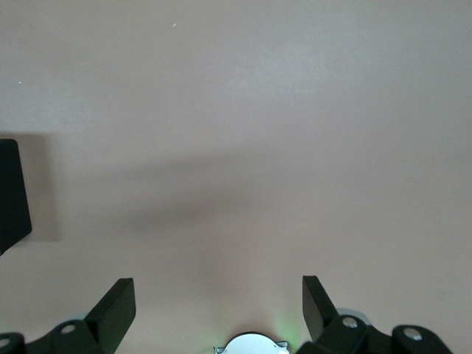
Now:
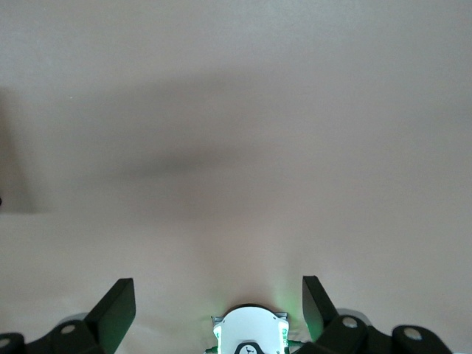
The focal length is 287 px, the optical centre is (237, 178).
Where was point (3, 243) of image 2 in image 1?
[25, 270]
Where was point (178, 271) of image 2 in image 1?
[182, 298]
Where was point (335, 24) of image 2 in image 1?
[308, 80]
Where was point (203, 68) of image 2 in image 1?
[208, 115]
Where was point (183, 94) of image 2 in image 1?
[191, 135]
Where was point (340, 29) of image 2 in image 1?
[312, 83]
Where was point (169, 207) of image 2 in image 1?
[177, 233]
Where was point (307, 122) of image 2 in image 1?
[293, 155]
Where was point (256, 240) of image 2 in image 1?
[254, 263]
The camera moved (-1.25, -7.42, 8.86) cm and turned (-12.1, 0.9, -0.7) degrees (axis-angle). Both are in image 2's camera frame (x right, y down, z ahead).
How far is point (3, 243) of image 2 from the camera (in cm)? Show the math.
Same point in image 1: (25, 270)
Lens distortion: small
Corrected for the turn = (25, 270) rotated by (12.1, -0.9, 0.7) degrees = (26, 205)
Disparity in y = 205 - 243 = -38 px
Pixels from centre = 205 - 178 = 27 px
Depth = (focal length · move down - pixels from centre · move ahead) / disparity = (287 · (-7.42) - 27 · 8.86) / (-38) = (-2129.54 - 239.22) / (-38) = -2368.76 / (-38) = 62.3 cm
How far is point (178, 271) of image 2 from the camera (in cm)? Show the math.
Same point in image 1: (182, 298)
Lens distortion: small
Corrected for the turn = (182, 298) rotated by (12.1, -0.9, 0.7) degrees = (180, 231)
Disparity in y = 231 - 271 = -40 px
Pixels from centre = 231 - 178 = 53 px
Depth = (focal length · move down - pixels from centre · move ahead) / disparity = (287 · (-7.42) - 53 · 8.86) / (-40) = (-2129.54 - 469.58) / (-40) = -2599.12 / (-40) = 65.0 cm
